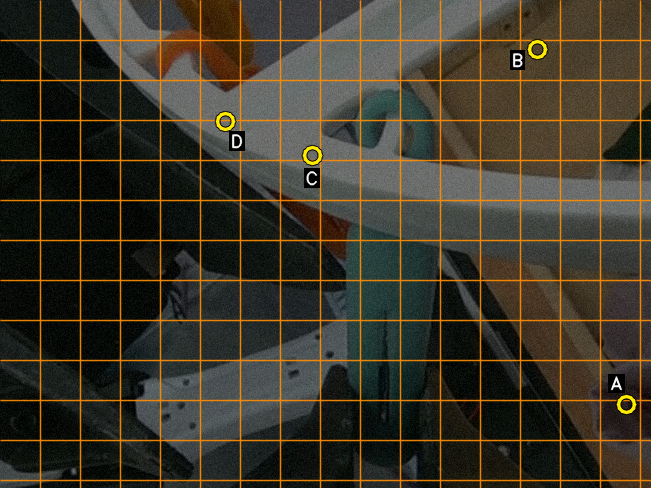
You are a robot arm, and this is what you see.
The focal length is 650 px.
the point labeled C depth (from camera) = 101 mm.
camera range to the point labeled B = 639 mm.
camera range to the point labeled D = 110 mm.
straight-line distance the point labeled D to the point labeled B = 601 mm.
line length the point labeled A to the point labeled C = 303 mm.
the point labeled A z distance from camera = 333 mm.
